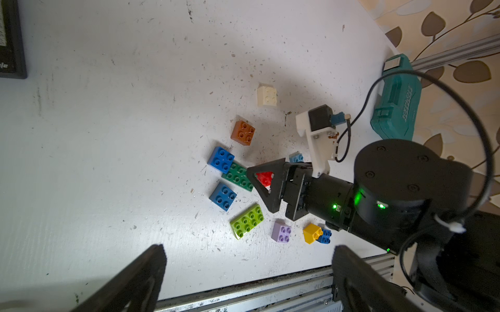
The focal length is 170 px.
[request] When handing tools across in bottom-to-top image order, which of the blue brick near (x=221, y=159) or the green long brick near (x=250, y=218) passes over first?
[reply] the green long brick
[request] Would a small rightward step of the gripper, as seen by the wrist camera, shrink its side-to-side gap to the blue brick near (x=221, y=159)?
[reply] no
